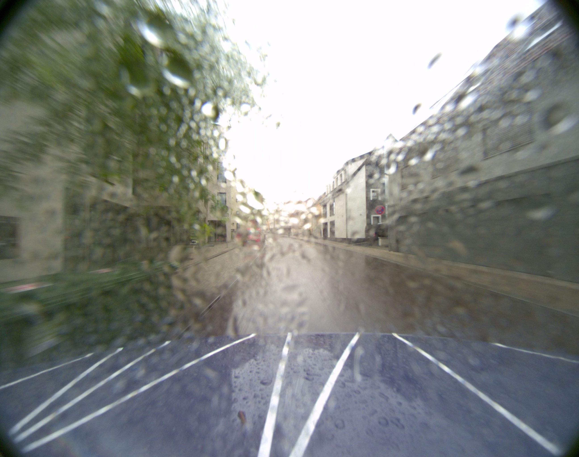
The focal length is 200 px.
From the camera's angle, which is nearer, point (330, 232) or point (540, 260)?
point (540, 260)

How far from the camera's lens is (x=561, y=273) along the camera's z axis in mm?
5240

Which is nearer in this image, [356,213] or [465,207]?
[465,207]

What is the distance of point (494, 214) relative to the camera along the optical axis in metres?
6.97

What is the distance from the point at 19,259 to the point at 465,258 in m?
13.6

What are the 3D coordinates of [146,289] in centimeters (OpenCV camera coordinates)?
(-175, 71, 247)

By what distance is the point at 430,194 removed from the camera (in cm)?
974

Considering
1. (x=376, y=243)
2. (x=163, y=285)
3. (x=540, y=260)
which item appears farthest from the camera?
(x=376, y=243)

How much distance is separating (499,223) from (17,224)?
13.5m

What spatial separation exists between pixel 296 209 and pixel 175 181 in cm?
5658

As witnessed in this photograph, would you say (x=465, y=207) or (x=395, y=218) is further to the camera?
(x=395, y=218)

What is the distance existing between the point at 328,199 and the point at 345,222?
6.56 meters

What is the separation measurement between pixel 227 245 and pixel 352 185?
13.8 m

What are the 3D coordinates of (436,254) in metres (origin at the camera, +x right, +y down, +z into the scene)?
(6.86, 1.11, 9.56)

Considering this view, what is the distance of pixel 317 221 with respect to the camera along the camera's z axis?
4097 cm

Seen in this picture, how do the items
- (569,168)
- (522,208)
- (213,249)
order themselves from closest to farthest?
1. (569,168)
2. (522,208)
3. (213,249)

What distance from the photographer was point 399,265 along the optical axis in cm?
922

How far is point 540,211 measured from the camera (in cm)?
571

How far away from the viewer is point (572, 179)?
16.5 feet

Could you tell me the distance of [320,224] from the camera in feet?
116

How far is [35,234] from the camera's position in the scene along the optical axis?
5.13 m

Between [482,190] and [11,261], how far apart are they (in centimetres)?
1343

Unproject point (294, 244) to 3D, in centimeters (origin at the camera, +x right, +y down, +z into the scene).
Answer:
(46, 150, 2275)
